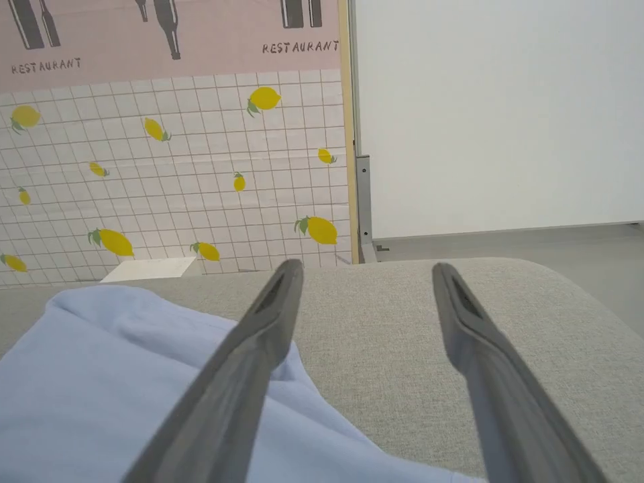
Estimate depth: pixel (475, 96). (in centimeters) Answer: Looks like 92.5 centimeters.
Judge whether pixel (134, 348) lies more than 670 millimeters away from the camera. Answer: no
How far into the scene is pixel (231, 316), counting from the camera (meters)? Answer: 0.367 meters, roughly.
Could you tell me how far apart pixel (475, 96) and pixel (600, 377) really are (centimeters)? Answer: Somewhere around 89.4 centimeters.
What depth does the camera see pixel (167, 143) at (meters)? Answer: 0.856 meters or so.
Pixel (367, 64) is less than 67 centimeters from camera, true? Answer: no
